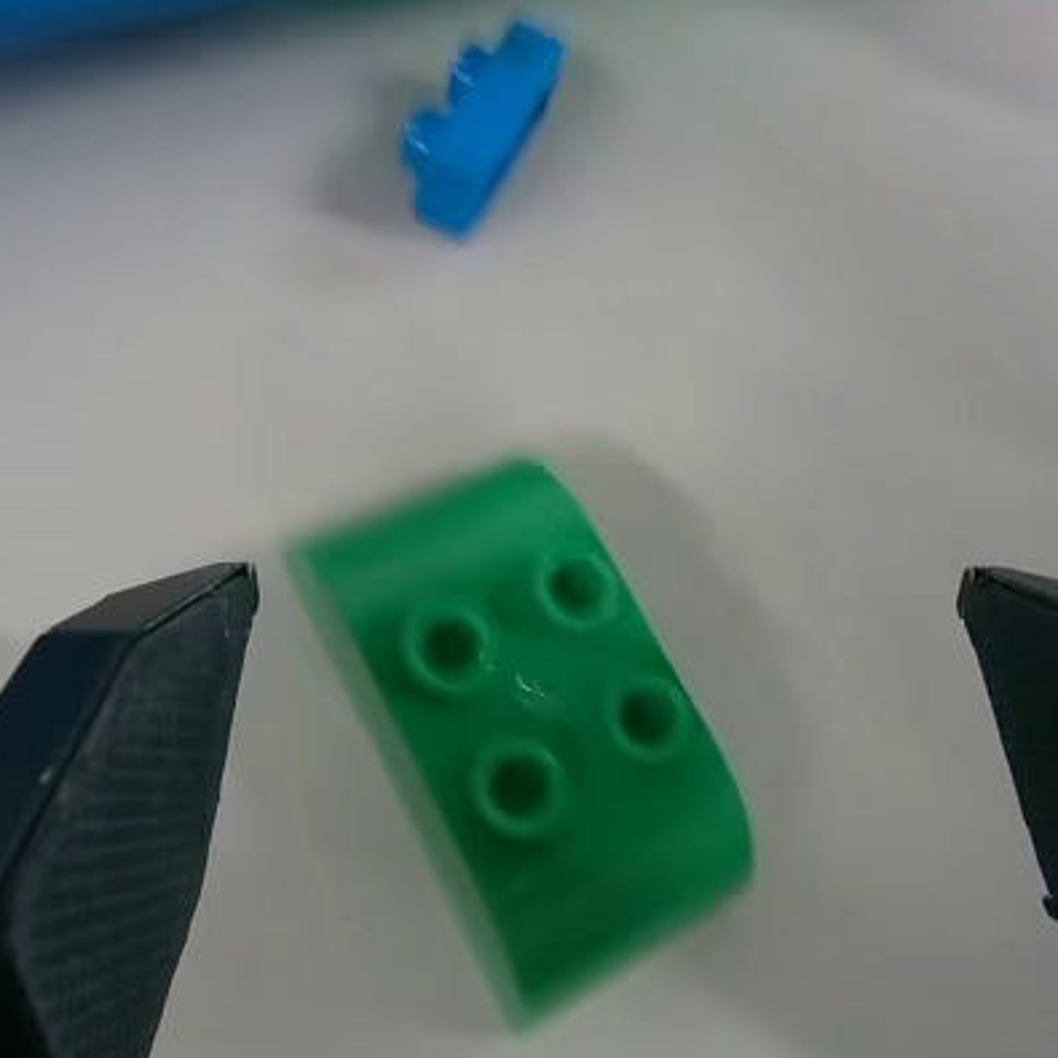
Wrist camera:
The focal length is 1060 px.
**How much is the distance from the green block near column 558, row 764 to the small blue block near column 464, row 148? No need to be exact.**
3 in

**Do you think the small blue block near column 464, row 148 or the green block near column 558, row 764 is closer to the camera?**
the green block

